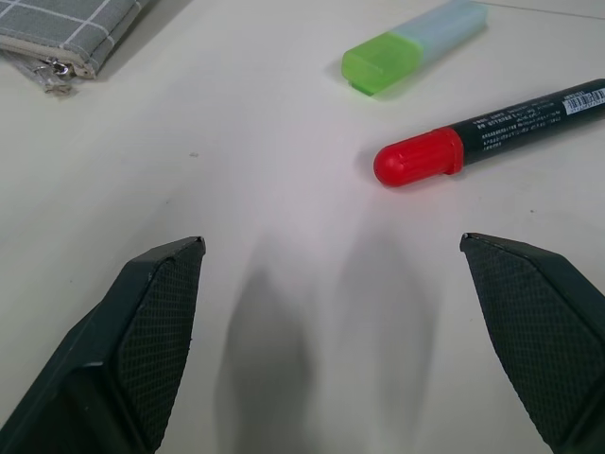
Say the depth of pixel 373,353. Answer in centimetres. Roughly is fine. I'd estimate 11 centimetres.
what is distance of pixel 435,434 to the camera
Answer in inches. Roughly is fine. 4 inches from the camera.
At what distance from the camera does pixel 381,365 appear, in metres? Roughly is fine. It's about 0.11 metres away.
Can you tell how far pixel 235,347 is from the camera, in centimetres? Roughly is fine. Close to 11 centimetres.
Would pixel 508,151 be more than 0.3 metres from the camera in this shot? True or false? false
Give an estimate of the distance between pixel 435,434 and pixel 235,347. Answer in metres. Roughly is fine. approx 0.06 metres
